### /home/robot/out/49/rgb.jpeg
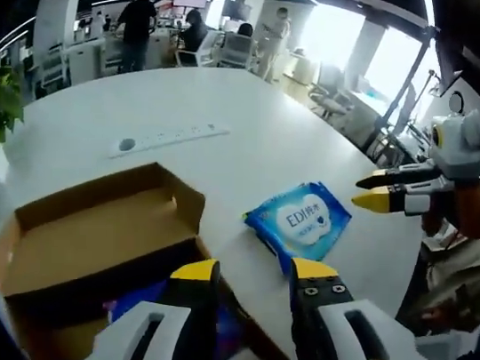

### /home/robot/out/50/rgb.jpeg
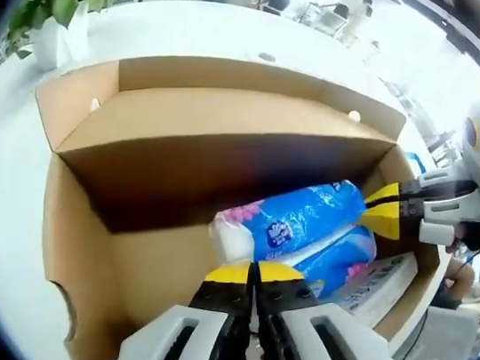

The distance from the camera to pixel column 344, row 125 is 6 in.
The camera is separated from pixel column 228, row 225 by 5 in.
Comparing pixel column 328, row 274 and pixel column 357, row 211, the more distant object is pixel column 357, row 211.
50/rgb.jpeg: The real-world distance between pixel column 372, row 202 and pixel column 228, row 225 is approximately 5 in.
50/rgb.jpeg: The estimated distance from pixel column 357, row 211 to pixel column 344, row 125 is 3 in.
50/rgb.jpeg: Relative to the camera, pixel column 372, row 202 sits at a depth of 6 in.
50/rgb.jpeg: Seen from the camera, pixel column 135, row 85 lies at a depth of 7 in.
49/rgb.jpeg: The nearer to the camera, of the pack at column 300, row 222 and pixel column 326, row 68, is the pack at column 300, row 222.
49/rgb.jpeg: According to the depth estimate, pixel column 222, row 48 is 90 in from the camera.
